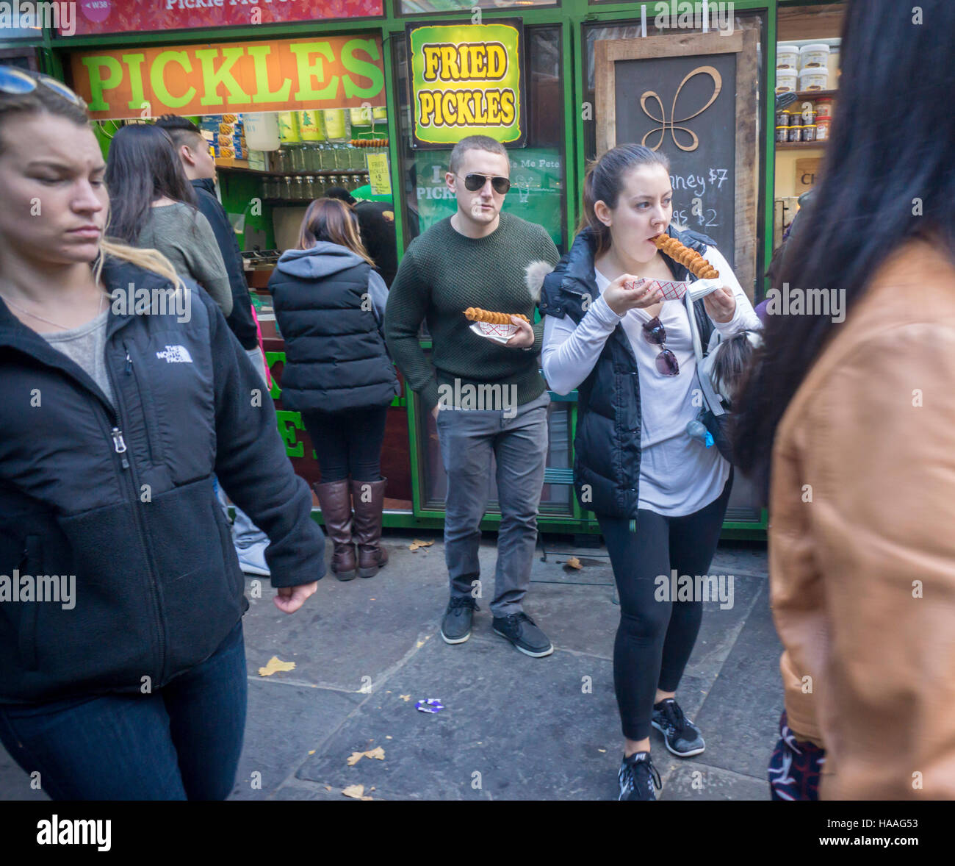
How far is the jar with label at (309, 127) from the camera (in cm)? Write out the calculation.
Endpoints: (310, 109), (310, 142)
Actual span ≈ 25.5 cm
Apparent span = 142 - 109 = 33 px
Focal length ≈ 830 px
Distance from the camera = focal length × actual span / apparent span = 830 × 25.5 / 33 = 641.4 cm
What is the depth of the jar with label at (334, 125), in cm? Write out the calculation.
Endpoints: (335, 108), (335, 142)
Actual span ≈ 25.9 cm
Apparent span = 142 - 108 = 34 px
Distance from the camera = focal length × actual span / apparent span = 830 × 25.9 / 34 = 632.3 cm
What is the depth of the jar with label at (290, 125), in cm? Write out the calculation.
Endpoints: (287, 110), (290, 143)
Actual span ≈ 27.7 cm
Apparent span = √((290 - 287)² + (143 - 110)²) = 33 px
Distance from the camera = focal length × actual span / apparent span = 830 × 27.7 / 33 = 696.7 cm
